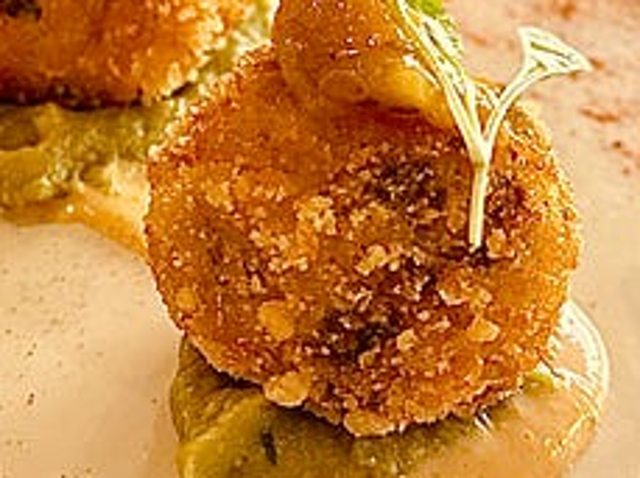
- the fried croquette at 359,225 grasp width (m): 0.046
